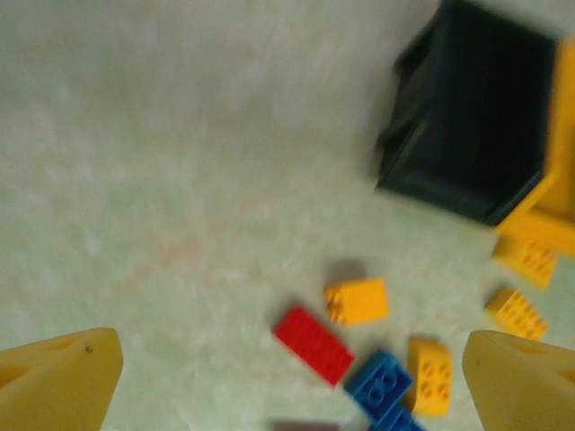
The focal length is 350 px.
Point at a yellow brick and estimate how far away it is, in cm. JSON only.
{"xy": [526, 256], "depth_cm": 34.0}
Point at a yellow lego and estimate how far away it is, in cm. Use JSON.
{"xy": [358, 301], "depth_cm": 28.4}
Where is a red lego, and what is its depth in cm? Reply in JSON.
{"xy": [302, 334], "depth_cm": 28.0}
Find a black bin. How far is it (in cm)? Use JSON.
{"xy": [464, 139], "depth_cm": 36.4}
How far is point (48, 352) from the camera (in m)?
0.075
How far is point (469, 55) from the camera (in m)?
0.354
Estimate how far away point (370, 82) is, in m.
0.356
